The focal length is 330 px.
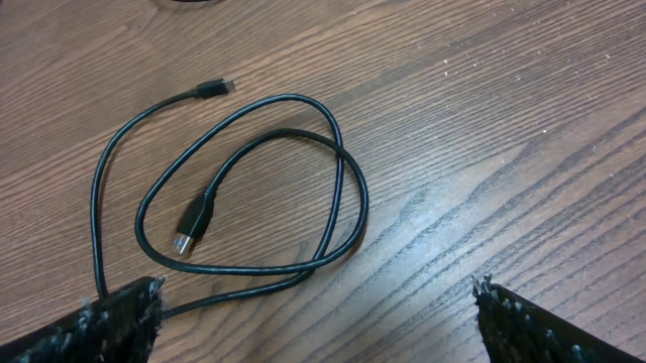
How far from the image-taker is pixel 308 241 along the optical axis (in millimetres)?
207

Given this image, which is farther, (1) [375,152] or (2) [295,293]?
(1) [375,152]

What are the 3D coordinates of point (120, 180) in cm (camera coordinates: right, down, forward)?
(-15.9, -0.1, 25.5)

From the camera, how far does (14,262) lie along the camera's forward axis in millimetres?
248

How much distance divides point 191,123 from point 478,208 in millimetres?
218

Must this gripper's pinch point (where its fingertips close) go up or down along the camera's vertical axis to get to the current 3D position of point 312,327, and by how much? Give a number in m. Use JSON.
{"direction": "down", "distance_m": 0.050}

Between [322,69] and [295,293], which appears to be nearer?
[295,293]

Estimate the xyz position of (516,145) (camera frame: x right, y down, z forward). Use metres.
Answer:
(0.119, -0.023, 0.201)

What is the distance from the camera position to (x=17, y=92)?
324mm

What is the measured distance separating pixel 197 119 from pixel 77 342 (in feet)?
0.724

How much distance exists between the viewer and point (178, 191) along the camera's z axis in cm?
24.1

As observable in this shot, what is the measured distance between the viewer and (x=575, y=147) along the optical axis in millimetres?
194

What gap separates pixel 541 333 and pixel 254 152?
0.666ft

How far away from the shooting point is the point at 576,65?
0.212m

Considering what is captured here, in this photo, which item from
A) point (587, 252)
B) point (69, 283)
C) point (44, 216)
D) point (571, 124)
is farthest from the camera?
point (44, 216)

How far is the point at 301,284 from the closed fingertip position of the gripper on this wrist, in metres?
0.107

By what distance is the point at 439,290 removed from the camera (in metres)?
0.181

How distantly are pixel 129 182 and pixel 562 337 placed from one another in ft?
0.905

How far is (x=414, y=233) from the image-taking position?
19.5 centimetres

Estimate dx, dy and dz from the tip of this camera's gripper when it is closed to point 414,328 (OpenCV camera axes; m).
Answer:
(0.050, 0.046, 0.082)

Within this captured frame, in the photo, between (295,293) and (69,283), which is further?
(69,283)

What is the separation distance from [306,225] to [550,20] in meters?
0.223

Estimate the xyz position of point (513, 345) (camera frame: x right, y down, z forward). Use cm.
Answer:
(4.7, 4.0, 8.0)

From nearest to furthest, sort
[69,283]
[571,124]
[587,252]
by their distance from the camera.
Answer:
[587,252]
[571,124]
[69,283]

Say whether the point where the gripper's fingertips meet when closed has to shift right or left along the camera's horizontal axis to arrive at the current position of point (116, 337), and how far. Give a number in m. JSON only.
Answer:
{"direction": "left", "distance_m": 0.048}

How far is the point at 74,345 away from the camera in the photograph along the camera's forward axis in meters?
0.063

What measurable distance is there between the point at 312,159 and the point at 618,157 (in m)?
0.182
